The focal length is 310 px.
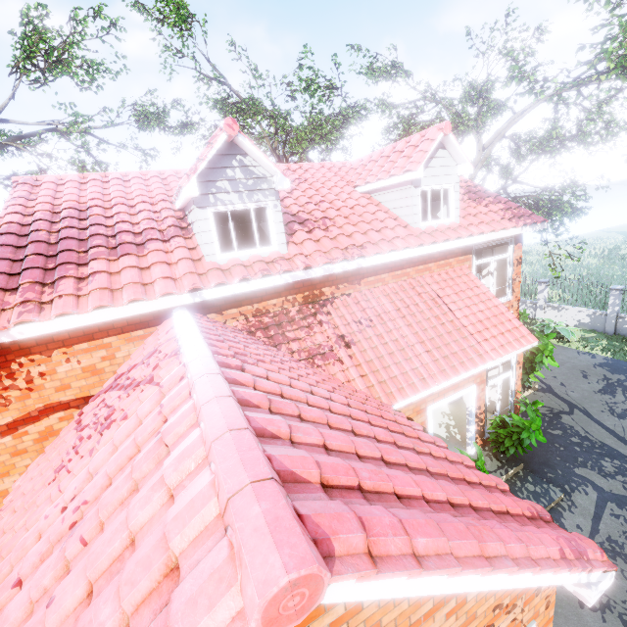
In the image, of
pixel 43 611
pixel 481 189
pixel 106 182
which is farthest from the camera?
pixel 481 189

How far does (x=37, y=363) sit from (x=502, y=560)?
756 cm

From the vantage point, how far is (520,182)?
14.7 meters

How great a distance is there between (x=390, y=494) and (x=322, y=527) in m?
1.07

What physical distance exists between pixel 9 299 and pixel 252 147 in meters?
5.31

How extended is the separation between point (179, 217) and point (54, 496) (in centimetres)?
653

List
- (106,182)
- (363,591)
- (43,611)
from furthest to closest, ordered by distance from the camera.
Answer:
1. (106,182)
2. (43,611)
3. (363,591)

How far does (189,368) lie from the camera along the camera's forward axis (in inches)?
140

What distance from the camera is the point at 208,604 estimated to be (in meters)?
1.40

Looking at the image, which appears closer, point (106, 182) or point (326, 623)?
point (326, 623)

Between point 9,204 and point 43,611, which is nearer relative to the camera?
point 43,611

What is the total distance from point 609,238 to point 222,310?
54694 mm

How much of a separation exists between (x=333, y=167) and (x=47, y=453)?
12104 millimetres

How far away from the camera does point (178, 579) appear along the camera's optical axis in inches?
67.5

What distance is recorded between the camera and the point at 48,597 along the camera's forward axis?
2477 mm

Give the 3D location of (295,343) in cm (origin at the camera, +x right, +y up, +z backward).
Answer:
(-43, -70, -737)

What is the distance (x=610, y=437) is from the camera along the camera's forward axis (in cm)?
955

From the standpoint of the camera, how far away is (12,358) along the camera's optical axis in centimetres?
573

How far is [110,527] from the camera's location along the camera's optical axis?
2.40 metres

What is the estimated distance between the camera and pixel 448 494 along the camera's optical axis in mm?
3014

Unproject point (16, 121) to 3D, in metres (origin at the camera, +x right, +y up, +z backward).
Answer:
(-11.97, 7.71, -12.62)

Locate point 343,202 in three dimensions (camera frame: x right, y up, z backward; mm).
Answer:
(975, 3630, -10234)

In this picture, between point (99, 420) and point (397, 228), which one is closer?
point (99, 420)
